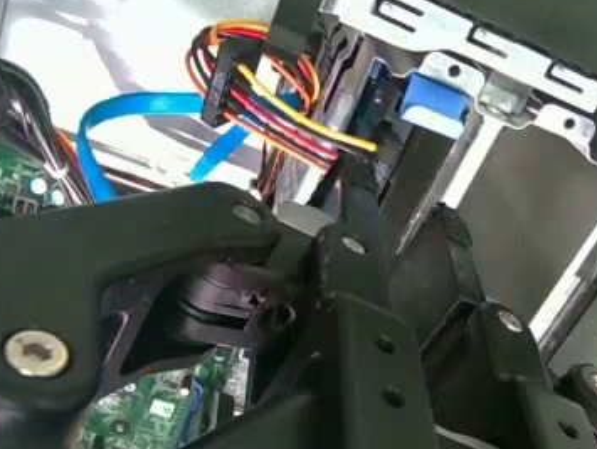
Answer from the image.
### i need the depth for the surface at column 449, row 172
about 192 mm

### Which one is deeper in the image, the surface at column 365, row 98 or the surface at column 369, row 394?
the surface at column 365, row 98

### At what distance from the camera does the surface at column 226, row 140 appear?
about 274 mm

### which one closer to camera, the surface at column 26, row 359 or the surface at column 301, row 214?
the surface at column 26, row 359

